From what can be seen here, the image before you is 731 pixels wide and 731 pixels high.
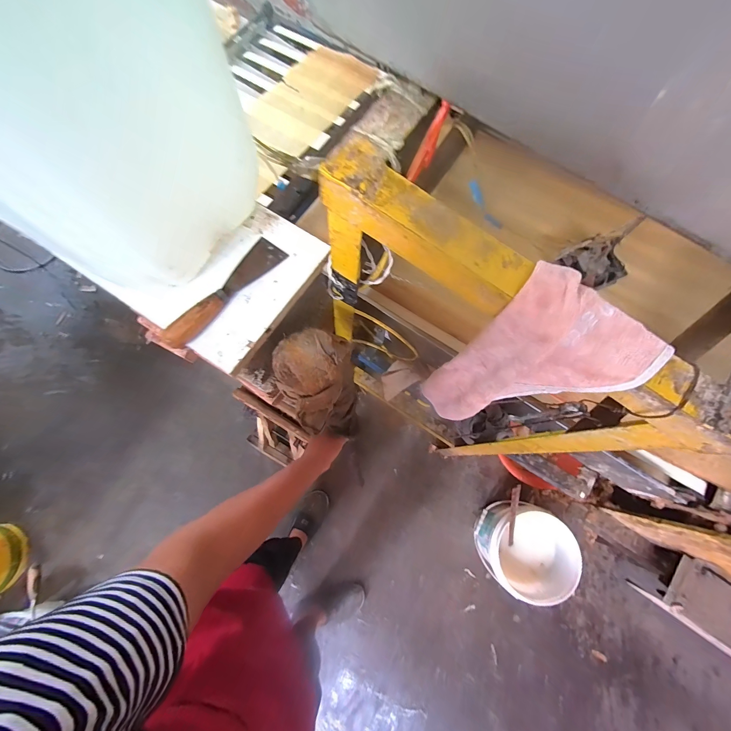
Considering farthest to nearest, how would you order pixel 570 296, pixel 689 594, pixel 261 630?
pixel 689 594 > pixel 261 630 > pixel 570 296

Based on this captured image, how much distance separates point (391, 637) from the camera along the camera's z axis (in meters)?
1.13

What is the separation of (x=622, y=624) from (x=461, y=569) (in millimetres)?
573

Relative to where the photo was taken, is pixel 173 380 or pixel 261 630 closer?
pixel 261 630

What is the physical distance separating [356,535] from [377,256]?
109.5 centimetres

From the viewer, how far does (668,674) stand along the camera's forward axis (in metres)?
1.08

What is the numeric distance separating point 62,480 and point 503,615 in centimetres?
175.1

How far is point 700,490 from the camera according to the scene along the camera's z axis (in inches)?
27.65

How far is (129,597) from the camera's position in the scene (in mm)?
243

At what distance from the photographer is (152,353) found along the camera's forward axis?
136.4cm

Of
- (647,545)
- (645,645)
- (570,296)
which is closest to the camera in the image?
(570,296)

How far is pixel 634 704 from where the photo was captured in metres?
1.05

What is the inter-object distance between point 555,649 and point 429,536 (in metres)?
0.54

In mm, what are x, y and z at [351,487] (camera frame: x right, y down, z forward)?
(-55, 473, 1228)

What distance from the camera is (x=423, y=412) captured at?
0.98 m

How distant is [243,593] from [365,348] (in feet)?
1.97

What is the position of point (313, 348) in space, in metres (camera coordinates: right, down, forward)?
(-0.067, -0.022, 0.403)

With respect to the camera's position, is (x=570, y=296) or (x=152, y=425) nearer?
(x=570, y=296)

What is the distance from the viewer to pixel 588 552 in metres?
1.17

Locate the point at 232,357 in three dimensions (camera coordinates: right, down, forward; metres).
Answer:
(-0.152, -0.010, 0.363)

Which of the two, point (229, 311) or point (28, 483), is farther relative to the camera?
point (28, 483)

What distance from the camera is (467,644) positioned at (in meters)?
1.10

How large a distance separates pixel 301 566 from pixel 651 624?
1248 mm
